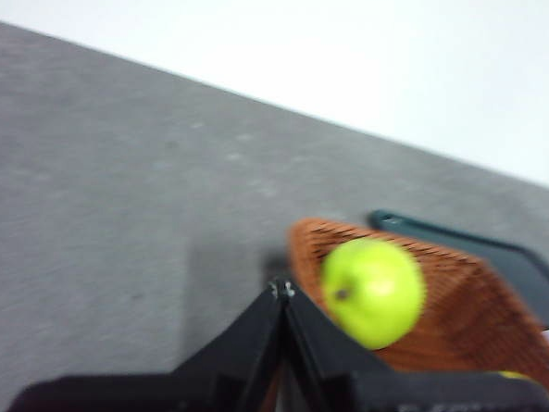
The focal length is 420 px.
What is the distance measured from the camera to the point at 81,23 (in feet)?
2.149

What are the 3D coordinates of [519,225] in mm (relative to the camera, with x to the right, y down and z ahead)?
(407, 32, 693)

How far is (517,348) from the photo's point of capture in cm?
31.1

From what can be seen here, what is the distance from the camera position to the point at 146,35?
0.676 metres

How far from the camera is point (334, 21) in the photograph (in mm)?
709

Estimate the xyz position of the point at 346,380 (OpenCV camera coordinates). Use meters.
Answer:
(0.010, 0.024, 0.057)

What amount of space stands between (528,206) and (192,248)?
2.369 feet

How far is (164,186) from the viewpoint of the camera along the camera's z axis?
420 millimetres

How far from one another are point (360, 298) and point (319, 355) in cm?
18.1

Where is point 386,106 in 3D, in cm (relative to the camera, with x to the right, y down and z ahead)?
(21.6, -19.1, 80.9)

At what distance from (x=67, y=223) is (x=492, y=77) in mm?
795

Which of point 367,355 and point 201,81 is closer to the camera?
point 367,355

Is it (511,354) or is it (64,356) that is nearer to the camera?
(64,356)

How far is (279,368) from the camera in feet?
0.384

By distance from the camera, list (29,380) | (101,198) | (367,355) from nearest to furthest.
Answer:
(367,355) < (29,380) < (101,198)

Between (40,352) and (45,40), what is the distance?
22.92 inches

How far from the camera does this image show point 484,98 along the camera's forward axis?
0.828 m

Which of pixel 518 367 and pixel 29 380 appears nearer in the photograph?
pixel 29 380

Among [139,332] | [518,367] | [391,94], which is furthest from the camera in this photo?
[391,94]

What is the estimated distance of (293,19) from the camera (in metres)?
0.697

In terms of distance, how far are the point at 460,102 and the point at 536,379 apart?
65.3cm

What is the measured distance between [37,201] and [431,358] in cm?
33.2

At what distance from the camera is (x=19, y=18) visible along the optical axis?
0.638 meters
